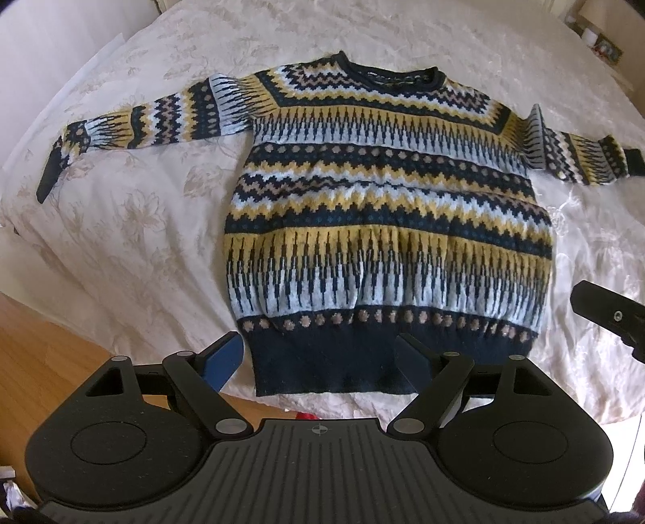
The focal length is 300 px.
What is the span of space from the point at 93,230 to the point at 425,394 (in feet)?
1.339

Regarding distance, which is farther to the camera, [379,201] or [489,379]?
[379,201]

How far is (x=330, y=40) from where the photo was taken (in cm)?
45.1

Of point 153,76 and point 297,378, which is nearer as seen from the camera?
point 297,378

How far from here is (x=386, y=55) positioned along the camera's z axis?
439mm

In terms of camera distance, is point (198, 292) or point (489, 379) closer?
point (489, 379)

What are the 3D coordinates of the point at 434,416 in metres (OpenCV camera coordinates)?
(0.028, 0.036, 0.063)

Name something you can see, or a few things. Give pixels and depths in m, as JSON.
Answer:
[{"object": "cream floral bedspread", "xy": [133, 226], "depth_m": 0.309}, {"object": "patterned knit sweater", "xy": [387, 210], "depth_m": 0.292}]

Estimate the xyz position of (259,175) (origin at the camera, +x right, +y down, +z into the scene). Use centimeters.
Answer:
(-6.8, -10.5, 32.2)

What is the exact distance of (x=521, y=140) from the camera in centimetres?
36.3

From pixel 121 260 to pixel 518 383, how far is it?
37.6 centimetres

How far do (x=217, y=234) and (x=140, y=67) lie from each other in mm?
483

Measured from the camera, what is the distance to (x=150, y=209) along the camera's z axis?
12.43 inches

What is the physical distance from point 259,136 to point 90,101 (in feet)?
1.400

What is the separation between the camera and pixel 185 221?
31.1 centimetres

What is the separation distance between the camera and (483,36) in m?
0.494

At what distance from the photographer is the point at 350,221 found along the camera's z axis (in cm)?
29.0

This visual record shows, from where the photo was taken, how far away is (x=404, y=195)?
29.3cm
